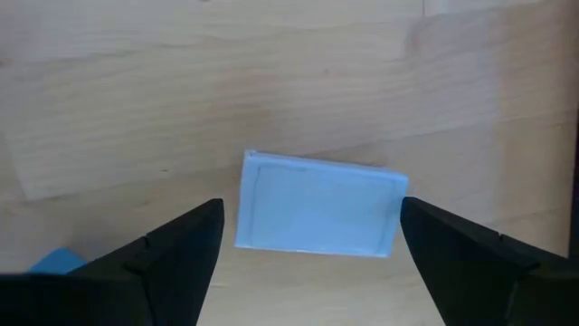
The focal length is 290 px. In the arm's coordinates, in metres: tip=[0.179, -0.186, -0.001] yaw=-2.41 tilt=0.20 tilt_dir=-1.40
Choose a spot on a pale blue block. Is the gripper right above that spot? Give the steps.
Pale blue block: at (318, 204)
Spot straight below the gripper: (316, 211)
Offset right in the picture ≈ 0.001 m
Offset up in the picture ≈ 0.004 m
Picture right, in the arm's axes = (cos(yaw), sin(yaw)) = (cos(-2.41), sin(-2.41)) = (-0.744, -0.668)
Picture up, in the arm's axes = (-sin(yaw), cos(yaw)) = (0.668, -0.744)
Move = offset right × picture right + offset up × picture up = 0.001 × (-0.744, -0.668) + 0.004 × (0.668, -0.744) = (0.002, -0.004) m
New position = tip + move = (0.179, -0.186) + (0.002, -0.004) = (0.181, -0.190) m
Distance to move = √(0.002² + (-0.004)²) = 0.004 m
Lined up (within 0.02 m)? 0.004 < 0.02, so yes
